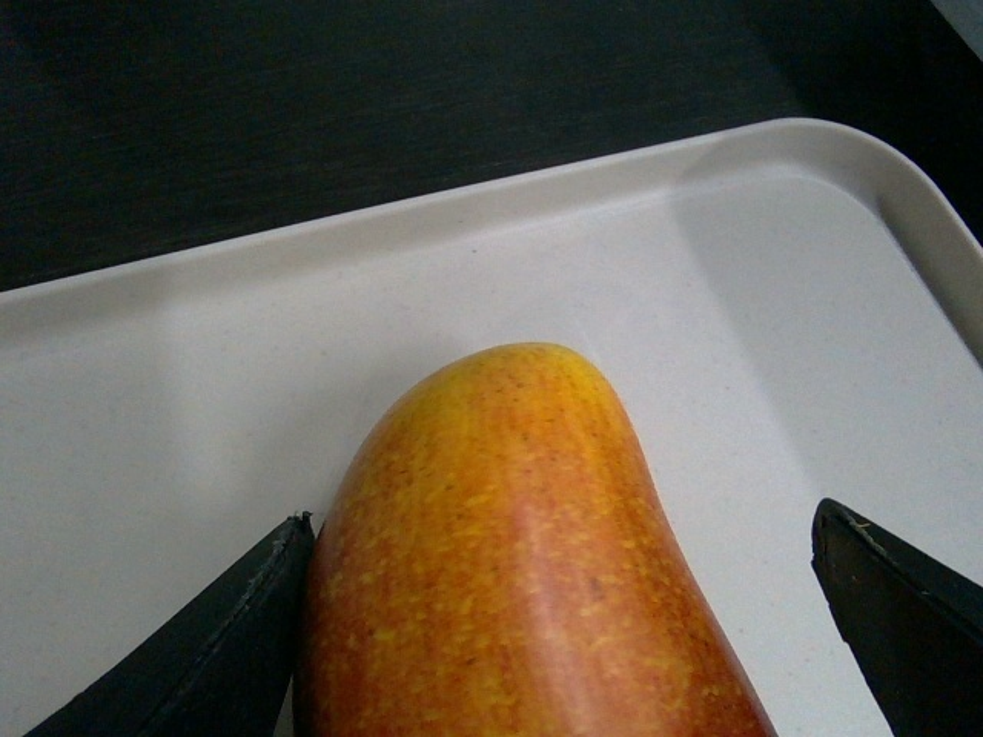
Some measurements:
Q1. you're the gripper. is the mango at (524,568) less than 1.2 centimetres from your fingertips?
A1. Nope

